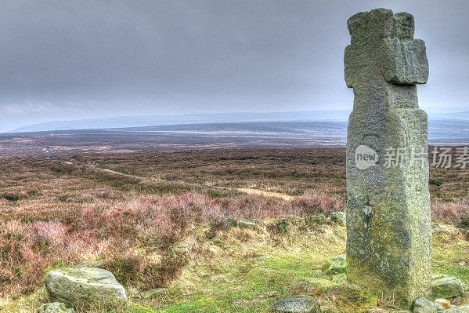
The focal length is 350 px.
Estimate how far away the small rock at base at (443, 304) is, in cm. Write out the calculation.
Endpoints: (433, 300), (451, 306)
True span: about 25.1 cm
Apparent span = sqrt((451 - 433)^2 + (306 - 300)^2) = 19 px
Depth = focal length * true span / apparent span = 350 * 25.1 / 19 = 462.4 cm
